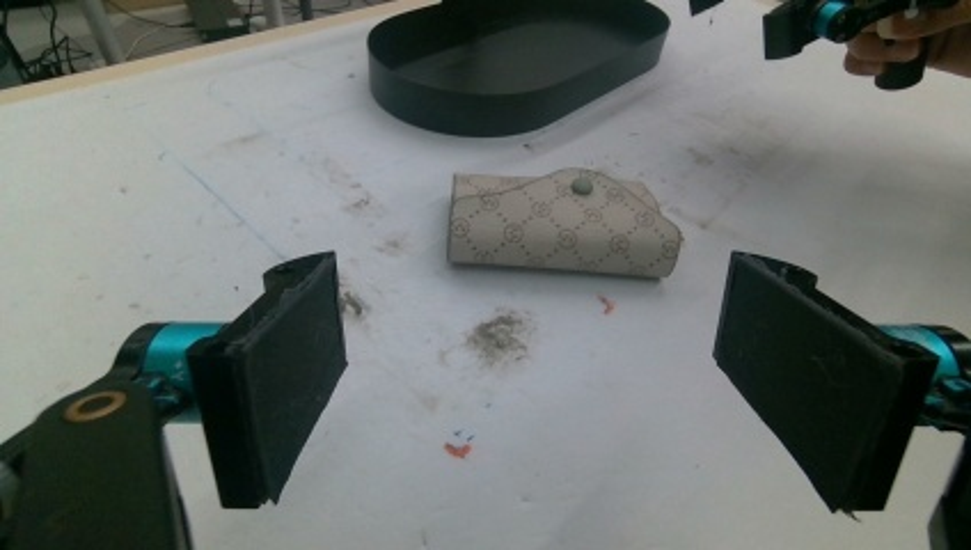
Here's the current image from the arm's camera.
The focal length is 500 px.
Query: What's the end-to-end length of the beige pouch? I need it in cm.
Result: 10.4
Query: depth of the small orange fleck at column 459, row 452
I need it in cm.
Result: 17.2
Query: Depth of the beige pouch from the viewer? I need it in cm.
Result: 22.9
